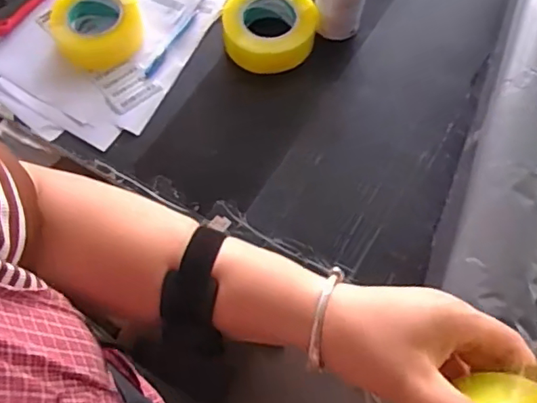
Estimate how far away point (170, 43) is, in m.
0.798
